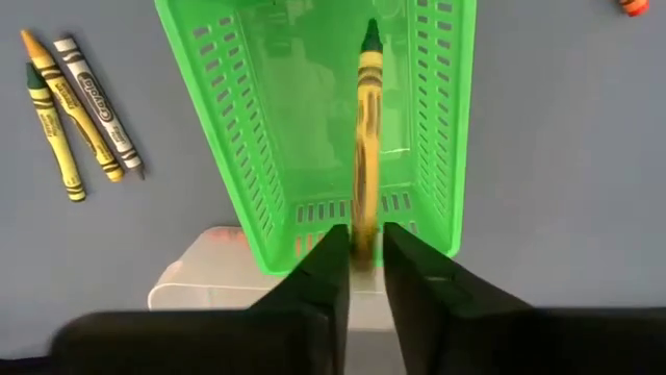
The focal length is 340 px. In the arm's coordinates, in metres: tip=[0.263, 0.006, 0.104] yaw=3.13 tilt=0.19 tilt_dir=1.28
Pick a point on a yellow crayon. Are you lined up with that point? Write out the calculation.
Yellow crayon: at (43, 60)
Where the gripper would land: (359, 124)
Offset right in the image: about -0.170 m
Offset up in the image: about 0.038 m
Image right, in the arm's axes = (cos(yaw), sin(yaw)) = (cos(3.13), sin(3.13)) = (-1.000, 0.012)
Image up, in the arm's axes = (-sin(yaw), cos(yaw)) = (-0.012, -1.000)
Move = offset right * image right + offset up * image up = -0.170 * (-1.000, 0.012) + 0.038 * (-0.012, -1.000) = (0.170, -0.040) m
Goal = tip + move = (0.263, 0.006) + (0.170, -0.040) = (0.433, -0.034) m
Distance to move = sqrt(0.170^2 + (-0.040)^2) = 0.175 m
Lined up (within 0.02 m)? 0.175 >= 0.02, so no
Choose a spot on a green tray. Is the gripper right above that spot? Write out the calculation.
Green tray: at (266, 52)
Where the gripper would land: (359, 124)
Offset right in the image: about -0.051 m
Offset up in the image: about 0.041 m
Image right, in the arm's axes = (cos(yaw), sin(yaw)) = (cos(3.13), sin(3.13)) = (-1.000, 0.012)
Image up, in the arm's axes = (-sin(yaw), cos(yaw)) = (-0.012, -1.000)
Move = offset right * image right + offset up * image up = -0.051 * (-1.000, 0.012) + 0.041 * (-0.012, -1.000) = (0.051, -0.042) m
Goal = tip + move = (0.263, 0.006) + (0.051, -0.042) = (0.314, -0.036) m
Distance to move = sqrt(0.051^2 + (-0.042)^2) = 0.066 m
Lined up (within 0.02 m)? 0.066 >= 0.02, so no
